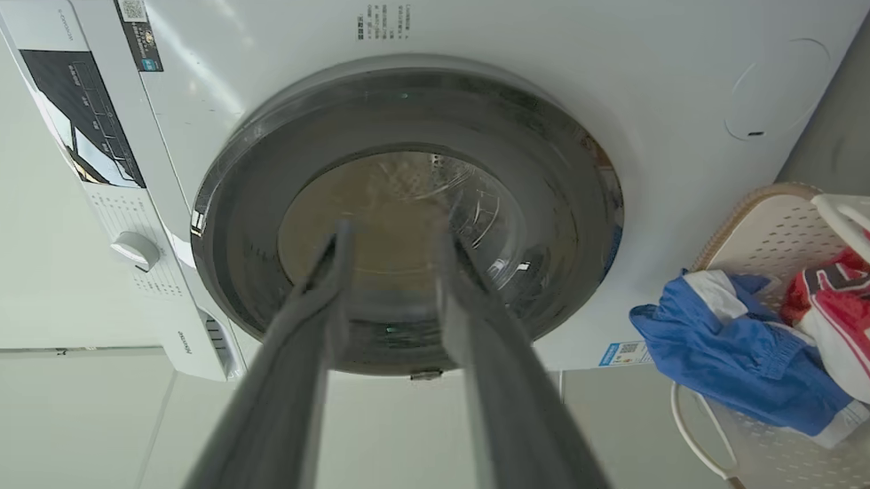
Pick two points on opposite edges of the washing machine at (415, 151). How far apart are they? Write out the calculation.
True span ≈ 80.7 cm
Opposite edges: (62, 155), (790, 148)
Apparent span = sqrt((790 - 62)^2 + (155 - 148)^2) = 728 px
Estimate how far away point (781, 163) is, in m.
0.498
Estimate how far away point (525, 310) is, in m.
0.583
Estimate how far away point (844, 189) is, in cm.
45.2
